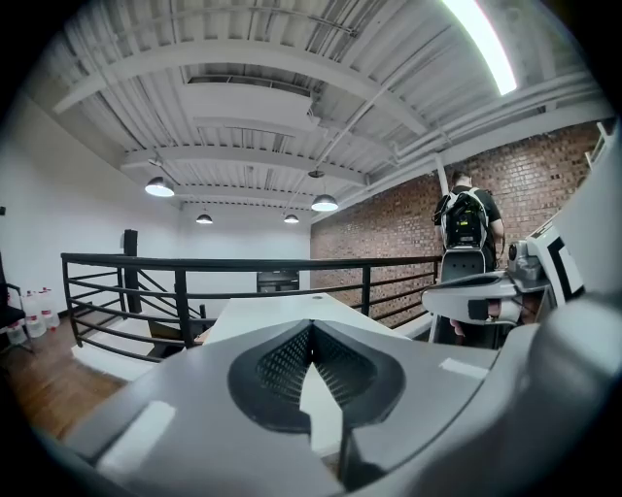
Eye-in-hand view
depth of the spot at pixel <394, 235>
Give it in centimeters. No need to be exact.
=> Somewhere near 272 cm.
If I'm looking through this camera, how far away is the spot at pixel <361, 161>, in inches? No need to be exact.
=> That's 112 in.
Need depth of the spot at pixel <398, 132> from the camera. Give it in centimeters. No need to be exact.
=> 184 cm from the camera.
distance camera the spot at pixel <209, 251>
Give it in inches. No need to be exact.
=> Estimated at 193 in.
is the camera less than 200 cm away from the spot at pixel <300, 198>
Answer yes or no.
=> no
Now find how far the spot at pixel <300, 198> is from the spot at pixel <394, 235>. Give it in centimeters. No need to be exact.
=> 333 cm or so.
